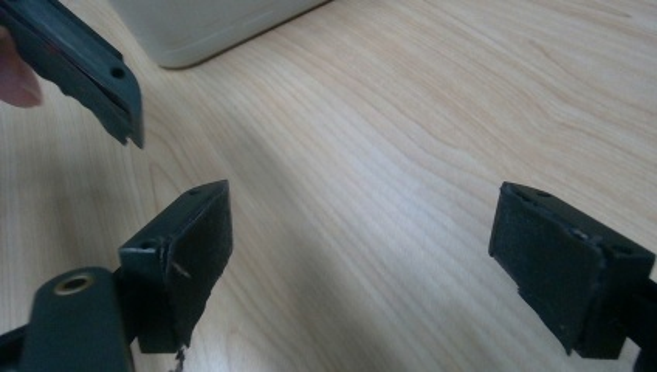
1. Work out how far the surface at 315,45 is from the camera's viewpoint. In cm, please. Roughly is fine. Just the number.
23
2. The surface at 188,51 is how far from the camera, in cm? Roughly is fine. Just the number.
23
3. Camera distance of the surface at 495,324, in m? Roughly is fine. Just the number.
0.12
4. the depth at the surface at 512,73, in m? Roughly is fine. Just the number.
0.19
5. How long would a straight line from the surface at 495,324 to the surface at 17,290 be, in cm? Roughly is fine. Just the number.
20
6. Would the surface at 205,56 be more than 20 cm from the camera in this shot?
yes
